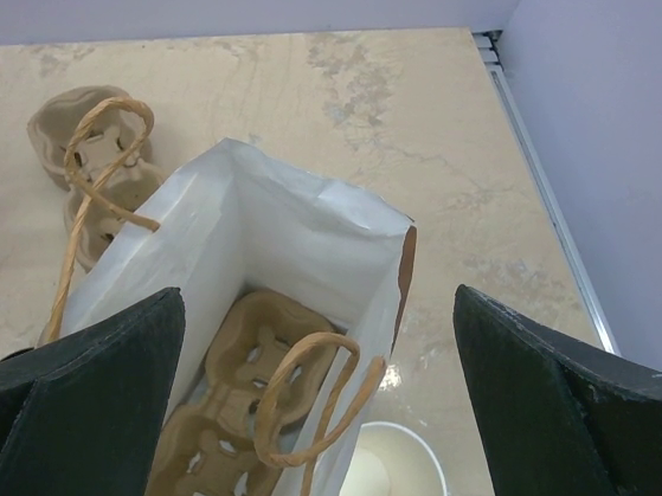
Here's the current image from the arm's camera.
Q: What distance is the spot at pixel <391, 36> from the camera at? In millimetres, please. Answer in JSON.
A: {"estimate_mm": 667}
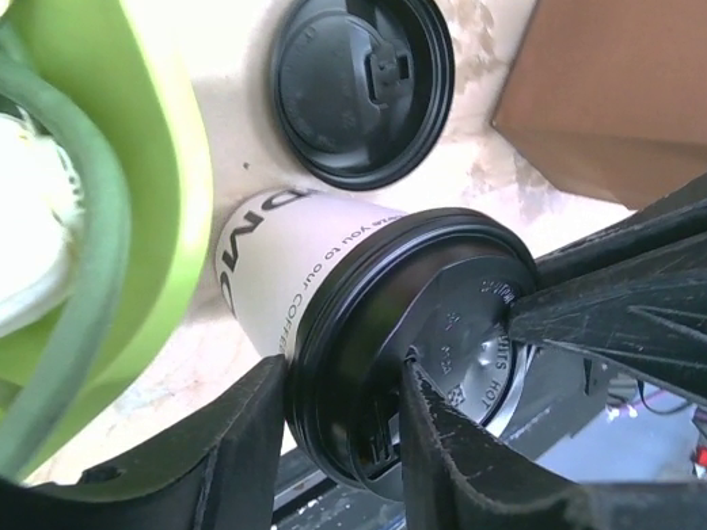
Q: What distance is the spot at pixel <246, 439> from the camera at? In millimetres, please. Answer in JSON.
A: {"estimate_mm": 95}
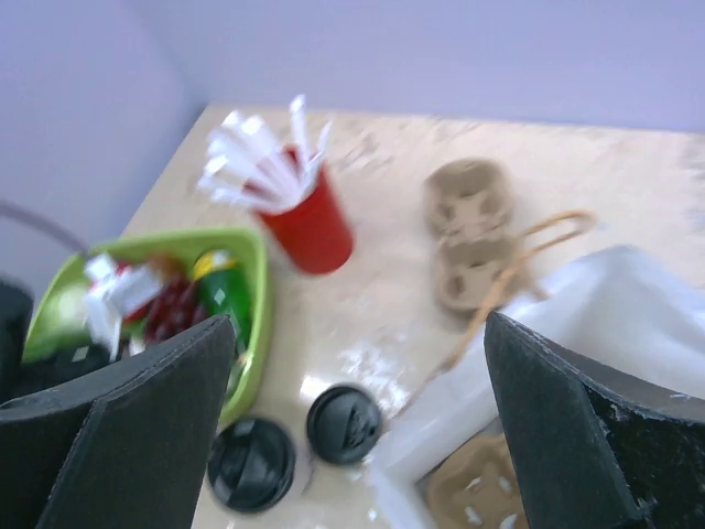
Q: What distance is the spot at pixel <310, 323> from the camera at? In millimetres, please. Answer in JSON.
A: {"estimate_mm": 598}
